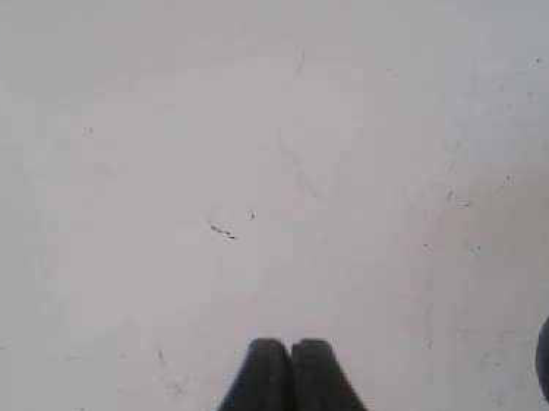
Please compare the spot at pixel (196, 41) and the spot at pixel (65, 283) and say which is nearer to the camera.
the spot at pixel (65, 283)
Please compare the spot at pixel (333, 300) and the spot at pixel (0, 72) and say which is nearer to the camera.
the spot at pixel (333, 300)
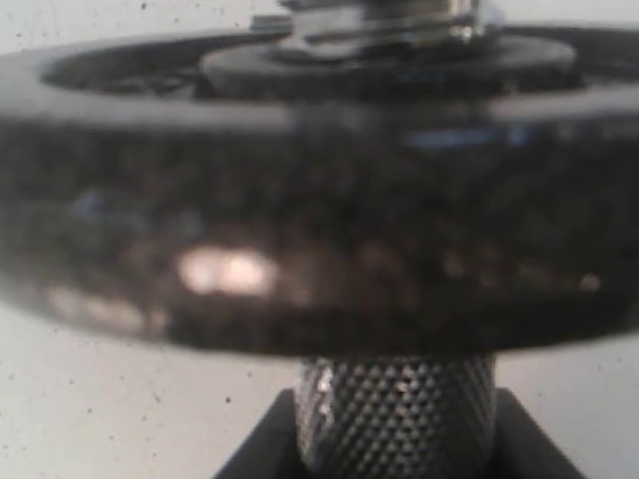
Please compare the spot at pixel (400, 8) and the spot at pixel (267, 403) and say which is nearer to the camera.
the spot at pixel (400, 8)
Please compare the spot at pixel (386, 169) and the spot at pixel (431, 376) and say which is nearer to the camera.
the spot at pixel (386, 169)
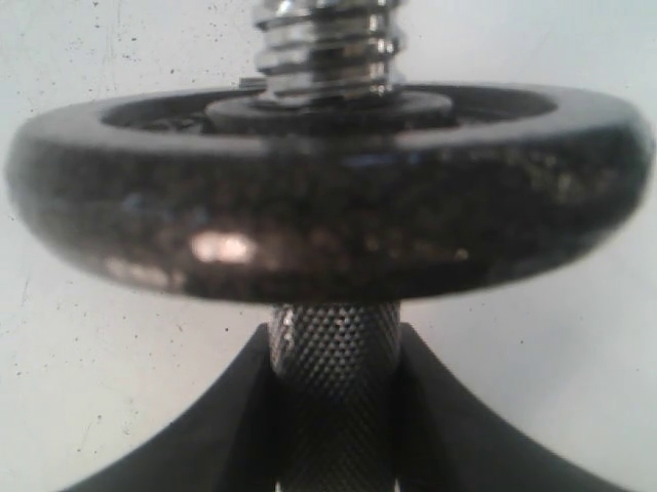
Please compare the spot at pixel (205, 35) and the spot at pixel (299, 323) and say which is nearer to the camera.
the spot at pixel (299, 323)
Please compare the spot at pixel (500, 317) and the spot at pixel (362, 78) and say which is nearer to the camera.
the spot at pixel (362, 78)
